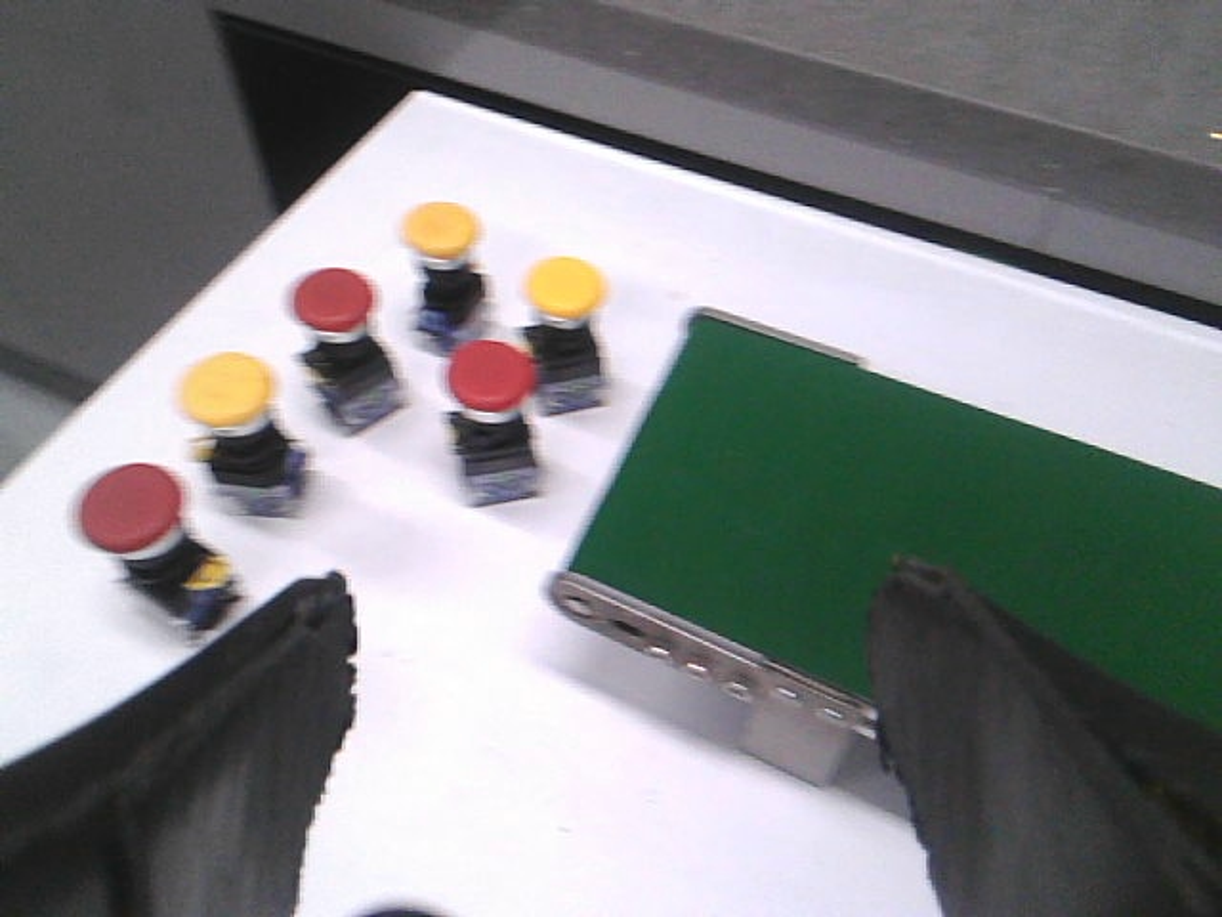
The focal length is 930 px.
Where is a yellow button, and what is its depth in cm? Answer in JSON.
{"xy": [226, 390], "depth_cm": 37.4}
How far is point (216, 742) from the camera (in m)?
0.079
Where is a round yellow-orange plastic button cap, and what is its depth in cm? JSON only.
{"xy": [566, 287], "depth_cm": 42.2}
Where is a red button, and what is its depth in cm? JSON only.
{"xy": [128, 511], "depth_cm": 33.6}
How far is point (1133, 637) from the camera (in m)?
0.332
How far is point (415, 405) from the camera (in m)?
0.470
